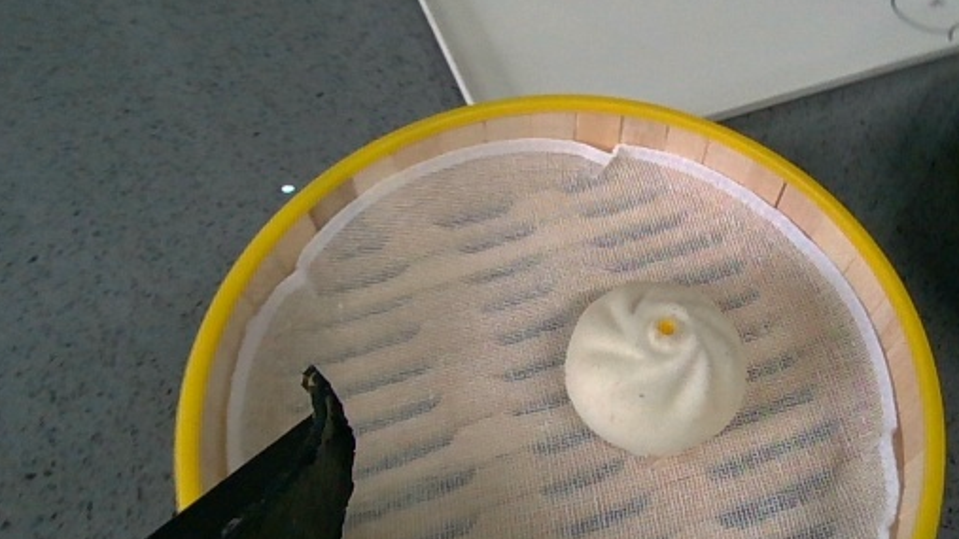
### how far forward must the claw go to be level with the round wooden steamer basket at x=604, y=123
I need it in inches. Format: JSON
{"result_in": 7.7}

